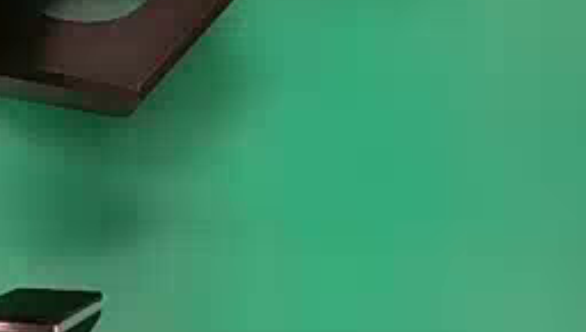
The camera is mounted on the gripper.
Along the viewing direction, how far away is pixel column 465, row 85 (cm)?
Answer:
around 26.8 cm
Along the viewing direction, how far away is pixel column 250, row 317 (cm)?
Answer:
around 22.3 cm
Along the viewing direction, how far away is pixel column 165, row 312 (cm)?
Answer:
around 21.2 cm
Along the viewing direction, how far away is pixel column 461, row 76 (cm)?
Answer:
around 26.7 cm
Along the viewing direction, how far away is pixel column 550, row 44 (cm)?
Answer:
around 29.2 cm
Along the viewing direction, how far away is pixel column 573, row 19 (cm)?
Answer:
around 30.1 cm
